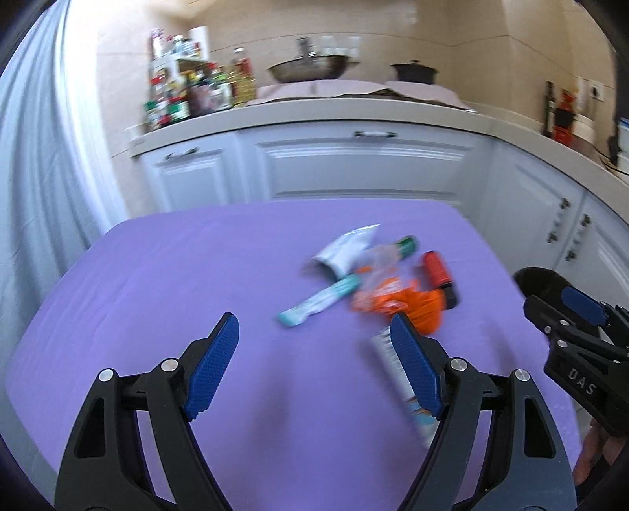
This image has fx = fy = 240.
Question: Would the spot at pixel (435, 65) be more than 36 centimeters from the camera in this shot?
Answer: Yes

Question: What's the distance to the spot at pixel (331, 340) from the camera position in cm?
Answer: Approximately 20.2 centimeters

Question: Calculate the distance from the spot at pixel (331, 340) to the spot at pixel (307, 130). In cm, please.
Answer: Approximately 58.0 centimeters

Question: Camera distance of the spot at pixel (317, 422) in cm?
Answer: Approximately 14.4 centimeters

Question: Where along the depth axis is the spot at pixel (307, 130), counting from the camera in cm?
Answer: Approximately 60.5 centimeters

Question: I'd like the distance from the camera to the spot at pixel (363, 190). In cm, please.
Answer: Approximately 71.5 centimeters

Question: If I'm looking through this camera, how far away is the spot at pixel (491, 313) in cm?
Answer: Approximately 20.0 centimeters

